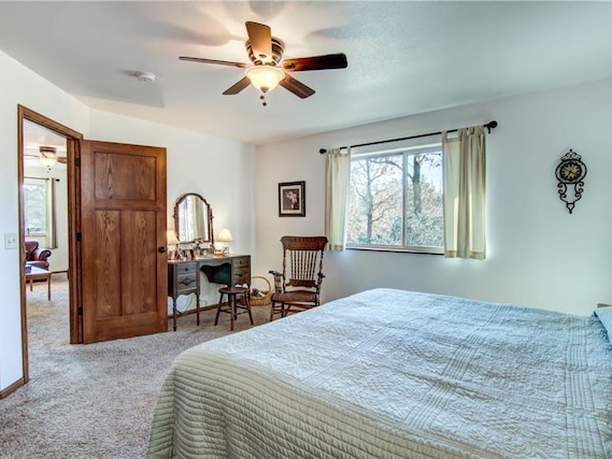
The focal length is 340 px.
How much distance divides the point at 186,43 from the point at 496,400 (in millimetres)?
2563

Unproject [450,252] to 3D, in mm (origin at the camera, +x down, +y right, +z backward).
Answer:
(232, 1482, -3561)

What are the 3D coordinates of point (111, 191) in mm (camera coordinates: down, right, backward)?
(-400, -2068, -3573)

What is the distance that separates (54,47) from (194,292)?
2883 millimetres

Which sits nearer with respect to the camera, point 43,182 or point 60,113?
point 60,113

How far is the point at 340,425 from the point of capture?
39.5 inches

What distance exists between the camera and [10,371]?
2.49 metres

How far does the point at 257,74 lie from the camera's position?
207 centimetres

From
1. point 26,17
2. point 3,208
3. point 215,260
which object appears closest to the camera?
point 26,17

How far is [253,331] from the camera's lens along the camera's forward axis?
1.73 m

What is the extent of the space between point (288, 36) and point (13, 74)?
2.14 metres

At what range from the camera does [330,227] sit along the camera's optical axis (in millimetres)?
4454

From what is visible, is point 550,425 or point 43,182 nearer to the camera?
point 550,425

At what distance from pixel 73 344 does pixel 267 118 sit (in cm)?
317

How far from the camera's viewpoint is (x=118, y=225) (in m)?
3.61

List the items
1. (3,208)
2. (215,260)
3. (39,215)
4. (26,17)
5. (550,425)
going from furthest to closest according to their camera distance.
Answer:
(39,215), (215,260), (3,208), (26,17), (550,425)

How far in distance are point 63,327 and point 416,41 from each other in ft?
15.3

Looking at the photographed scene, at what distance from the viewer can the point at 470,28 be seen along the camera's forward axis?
2147mm

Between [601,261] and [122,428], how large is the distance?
3833 millimetres

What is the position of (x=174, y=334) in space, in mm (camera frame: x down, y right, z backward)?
(1170, -1461, -3758)

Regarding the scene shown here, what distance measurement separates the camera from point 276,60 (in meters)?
2.25

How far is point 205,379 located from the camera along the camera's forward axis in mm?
1333

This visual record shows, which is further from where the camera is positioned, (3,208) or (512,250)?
(512,250)
